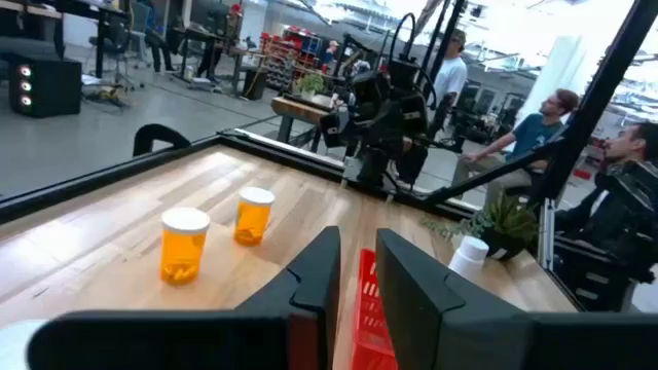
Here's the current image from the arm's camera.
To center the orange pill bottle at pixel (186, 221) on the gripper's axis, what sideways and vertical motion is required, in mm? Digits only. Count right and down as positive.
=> (-150, 84)
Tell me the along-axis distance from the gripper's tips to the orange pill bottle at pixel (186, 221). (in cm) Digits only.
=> 19
